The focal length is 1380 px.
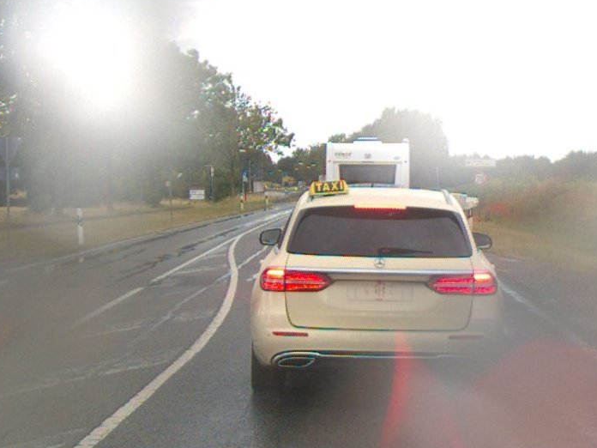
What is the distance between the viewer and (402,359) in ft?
29.7

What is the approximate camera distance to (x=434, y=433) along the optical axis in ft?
29.7

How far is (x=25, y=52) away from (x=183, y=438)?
55.8 m

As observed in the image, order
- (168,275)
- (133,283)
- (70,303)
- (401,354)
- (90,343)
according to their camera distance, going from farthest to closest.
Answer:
(168,275)
(133,283)
(70,303)
(90,343)
(401,354)

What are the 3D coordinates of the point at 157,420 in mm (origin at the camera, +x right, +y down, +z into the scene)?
(-916, 1220, 9190)

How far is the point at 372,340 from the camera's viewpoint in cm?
916

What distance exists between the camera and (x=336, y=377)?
9191 mm

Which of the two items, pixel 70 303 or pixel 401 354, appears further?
pixel 70 303

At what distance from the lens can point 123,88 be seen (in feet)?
263

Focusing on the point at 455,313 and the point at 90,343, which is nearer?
the point at 455,313

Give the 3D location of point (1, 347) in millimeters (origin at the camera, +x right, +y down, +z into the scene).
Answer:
(-2850, 1122, 13590)

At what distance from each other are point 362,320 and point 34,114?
182 ft

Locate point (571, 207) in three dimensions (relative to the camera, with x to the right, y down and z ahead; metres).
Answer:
(10.22, -0.60, 51.33)

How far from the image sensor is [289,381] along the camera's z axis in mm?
9173

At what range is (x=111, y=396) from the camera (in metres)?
10.1

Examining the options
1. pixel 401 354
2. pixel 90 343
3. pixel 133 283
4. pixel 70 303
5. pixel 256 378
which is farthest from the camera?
pixel 133 283

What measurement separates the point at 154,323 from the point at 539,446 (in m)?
7.48

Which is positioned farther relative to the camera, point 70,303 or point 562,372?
point 70,303

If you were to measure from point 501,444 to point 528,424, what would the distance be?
24 centimetres

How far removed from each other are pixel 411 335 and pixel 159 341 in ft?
16.1

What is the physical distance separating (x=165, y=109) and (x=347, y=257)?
70743 millimetres

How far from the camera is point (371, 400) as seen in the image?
9286mm

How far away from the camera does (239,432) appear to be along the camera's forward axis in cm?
875
